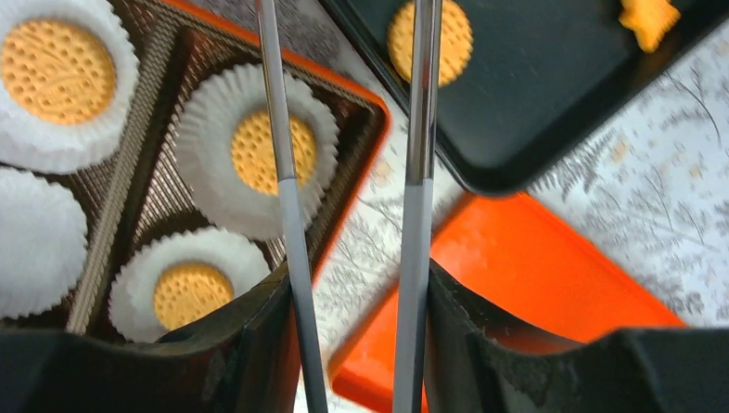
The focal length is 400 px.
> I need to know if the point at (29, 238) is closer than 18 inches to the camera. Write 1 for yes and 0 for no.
1
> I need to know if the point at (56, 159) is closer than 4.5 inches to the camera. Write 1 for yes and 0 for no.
0
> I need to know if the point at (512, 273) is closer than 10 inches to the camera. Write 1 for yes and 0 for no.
0
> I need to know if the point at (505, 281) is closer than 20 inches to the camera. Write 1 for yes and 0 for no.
1
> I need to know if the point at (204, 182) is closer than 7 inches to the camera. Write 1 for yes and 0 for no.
0
